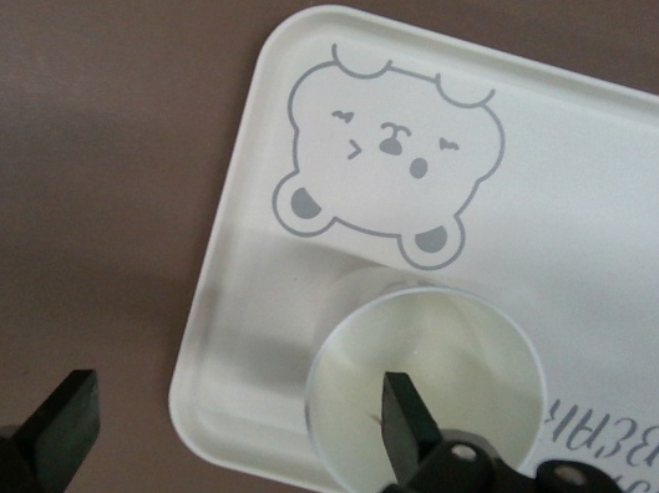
Are my finger tips less than 20cm off from the white cup? Reply YES or NO.
YES.
Give the two-axis move, ignoring depth, that centers the gripper on the tray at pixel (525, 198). [cm]
That's 13.2cm right and 6.5cm up.
How far ahead of your fingertips is the tray, counting only the way the gripper faces? [cm]
Looks like 7.1cm.
